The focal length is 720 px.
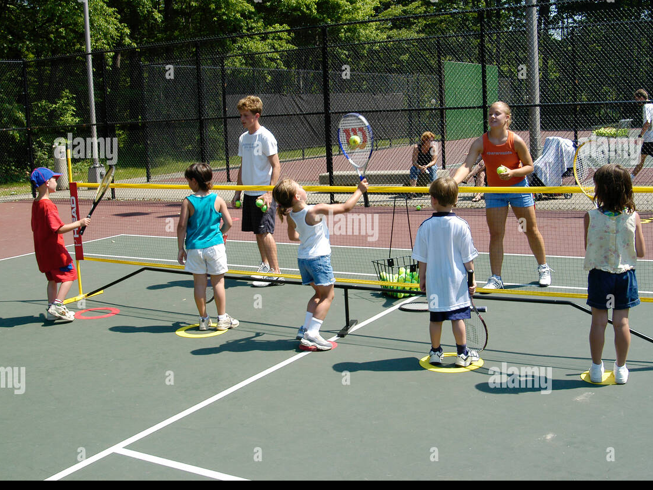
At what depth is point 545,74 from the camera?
64.1ft

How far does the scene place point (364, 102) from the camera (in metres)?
27.0

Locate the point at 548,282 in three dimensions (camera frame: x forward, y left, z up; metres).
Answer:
(7.53, -2.34, -0.39)

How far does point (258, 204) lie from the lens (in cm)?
629

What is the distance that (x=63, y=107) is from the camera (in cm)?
2478

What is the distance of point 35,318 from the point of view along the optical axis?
7525mm

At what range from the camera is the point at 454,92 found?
20.7 m

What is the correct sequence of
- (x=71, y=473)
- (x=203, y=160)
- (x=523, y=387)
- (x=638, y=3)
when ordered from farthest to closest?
(x=638, y=3), (x=203, y=160), (x=523, y=387), (x=71, y=473)

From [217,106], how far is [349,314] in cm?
2065

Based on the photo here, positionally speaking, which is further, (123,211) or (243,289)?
(123,211)

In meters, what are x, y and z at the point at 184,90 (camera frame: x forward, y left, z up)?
(24.56, 4.77, 5.19)

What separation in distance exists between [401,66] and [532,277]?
24054 millimetres

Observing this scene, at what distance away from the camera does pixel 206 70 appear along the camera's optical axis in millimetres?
25132

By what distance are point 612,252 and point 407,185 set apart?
12.0m

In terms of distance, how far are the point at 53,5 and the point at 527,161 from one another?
22.1 metres

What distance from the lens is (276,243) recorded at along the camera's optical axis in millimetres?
11262

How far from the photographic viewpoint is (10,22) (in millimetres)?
26261

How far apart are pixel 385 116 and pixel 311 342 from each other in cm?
2407

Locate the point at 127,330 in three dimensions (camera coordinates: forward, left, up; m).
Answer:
(6.94, 1.89, -0.81)

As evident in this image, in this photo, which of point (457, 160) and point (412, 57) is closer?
point (457, 160)

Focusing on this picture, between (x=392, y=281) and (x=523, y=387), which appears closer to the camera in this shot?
(x=523, y=387)

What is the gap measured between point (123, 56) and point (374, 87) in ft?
38.6

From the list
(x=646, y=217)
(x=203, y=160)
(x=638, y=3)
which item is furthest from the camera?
(x=638, y=3)
